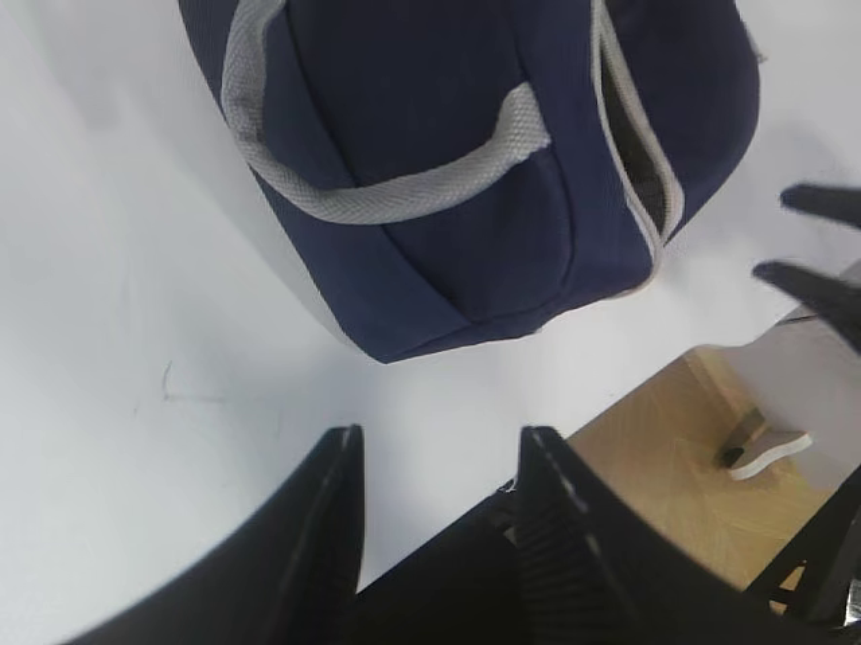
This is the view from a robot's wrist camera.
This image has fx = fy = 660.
Operator: Give the fingertip-relative position of the bag at <479, 168>, gripper frame.
[A] right by 1.3 centimeters, up by 3.6 centimeters and forward by 11.6 centimeters
[B] right by 1.3 centimeters, down by 3.6 centimeters and forward by 11.6 centimeters
Robot: [A] right by 1.3 centimeters, up by 3.6 centimeters and forward by 11.6 centimeters
